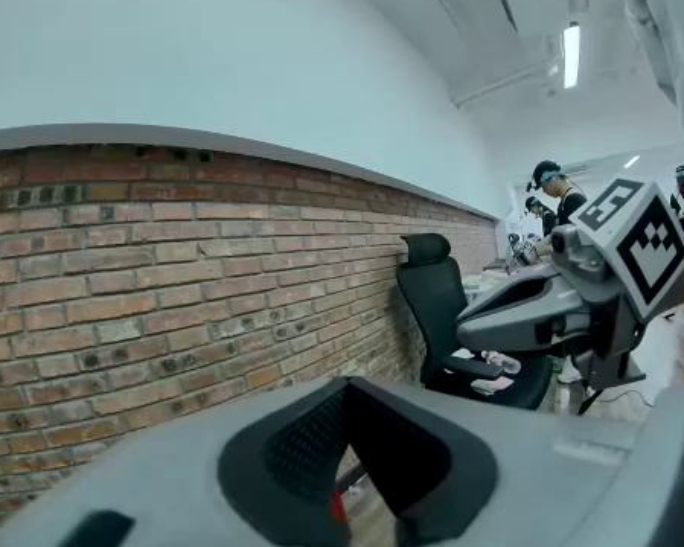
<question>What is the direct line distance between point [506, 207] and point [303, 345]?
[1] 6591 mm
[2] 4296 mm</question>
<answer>[2]</answer>
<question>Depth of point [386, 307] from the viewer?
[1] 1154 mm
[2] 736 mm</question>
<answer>[1]</answer>
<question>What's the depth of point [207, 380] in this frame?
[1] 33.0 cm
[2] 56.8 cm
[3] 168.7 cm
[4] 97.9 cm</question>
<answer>[2]</answer>
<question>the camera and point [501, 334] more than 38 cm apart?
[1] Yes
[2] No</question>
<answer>[2]</answer>
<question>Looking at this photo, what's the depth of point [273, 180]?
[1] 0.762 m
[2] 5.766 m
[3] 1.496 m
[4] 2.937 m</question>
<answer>[1]</answer>
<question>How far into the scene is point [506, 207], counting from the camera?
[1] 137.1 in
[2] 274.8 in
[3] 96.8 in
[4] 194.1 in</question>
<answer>[1]</answer>
